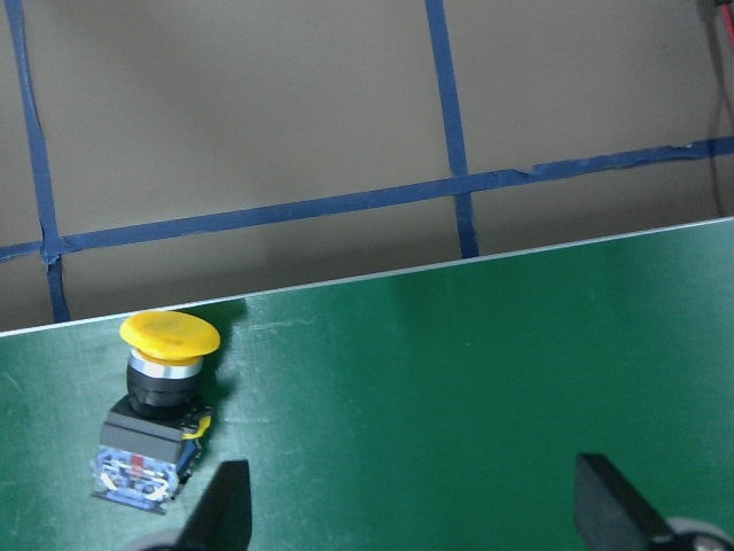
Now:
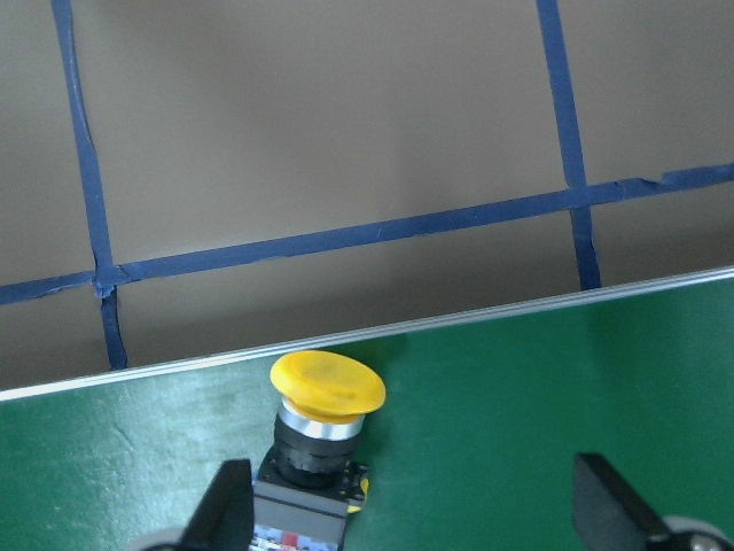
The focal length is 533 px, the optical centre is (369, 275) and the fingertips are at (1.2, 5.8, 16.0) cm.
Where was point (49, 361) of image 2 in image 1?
[2, 319]
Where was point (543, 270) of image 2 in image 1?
[429, 247]
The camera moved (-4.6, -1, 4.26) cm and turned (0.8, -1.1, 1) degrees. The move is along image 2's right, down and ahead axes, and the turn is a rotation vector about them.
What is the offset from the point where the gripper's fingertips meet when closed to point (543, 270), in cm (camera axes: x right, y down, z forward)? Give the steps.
Match in image 1: (429, 247)
Lens distortion: small
With the camera's turn undone = (429, 247) rotated by (-0.8, 1.1, -1) degrees = (439, 253)
Shift in x = 439 − 543 = -104 px
Pixels from centre = 439 − 369 = 70 px
Depth = (focal length × move right − pixels from centre × move ahead) / shift = (533 × (-4.6) − 70 × 4.26) / (-104) = (-2451.8 − 298.2) / (-104) = -2750 / (-104) = 26.4 cm
Right of the camera = (x − centre x) × depth / focal length = (543 − 369) × 26.4 / 533 = 8.6 cm
Down from the camera = (y − centre y) × depth / focal length = (270 − 275) × 26.4 / 533 = -0.2 cm
Offset = (right, down, depth) − fingertips = (8.6, -0.2, 26.4) − (1.2, 5.8, 16.0) = (7.4, -6.0, 10.4) cm
Is that point where the fingertips would close? no
